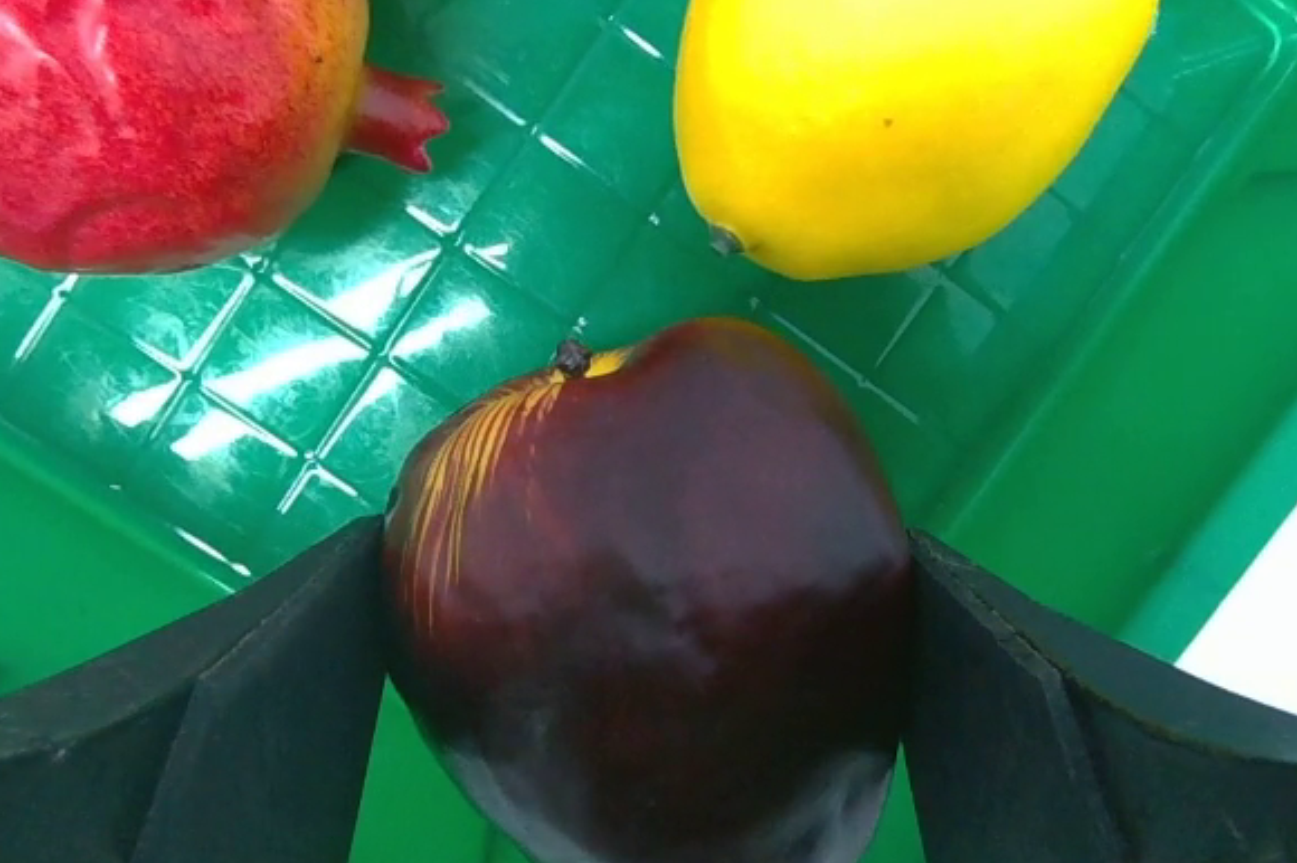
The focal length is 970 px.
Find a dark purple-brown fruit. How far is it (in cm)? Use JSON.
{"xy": [656, 604], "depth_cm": 10.6}
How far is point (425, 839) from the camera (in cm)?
16.9
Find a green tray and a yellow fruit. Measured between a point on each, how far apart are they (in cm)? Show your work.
Green tray: pixel (1282, 291), depth: about 16.0 cm
Yellow fruit: pixel (913, 57), depth: about 12.7 cm
Gap across the image: about 7.5 cm
Depth gap = 16.0 - 12.7 = 3.3 cm
Total distance = sqrt(gap across the image^2 + depth gap^2) = sqrt(7.5^2 + 3.3^2) = 8.2 cm
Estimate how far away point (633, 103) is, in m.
0.19
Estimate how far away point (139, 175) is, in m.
0.12
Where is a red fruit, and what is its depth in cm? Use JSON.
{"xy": [52, 68], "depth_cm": 11.4}
